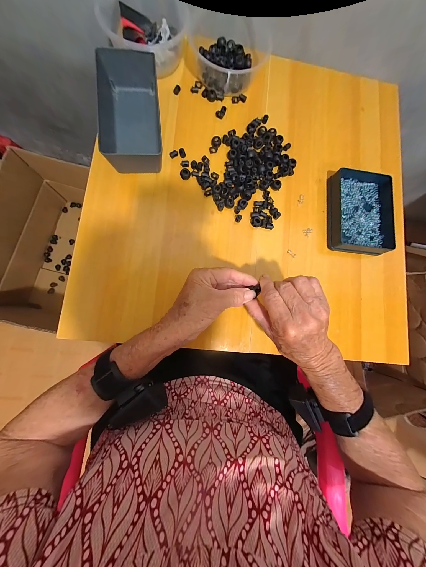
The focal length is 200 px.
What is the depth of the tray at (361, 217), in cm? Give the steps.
Edges: (361, 170), (361, 253)
Physical size ≈ 15.6 cm
Size in the image = 253 - 170 = 83 px
Distance = focal length × physical size / size in the image = 200 × 15.6 / 83 = 37.6 cm
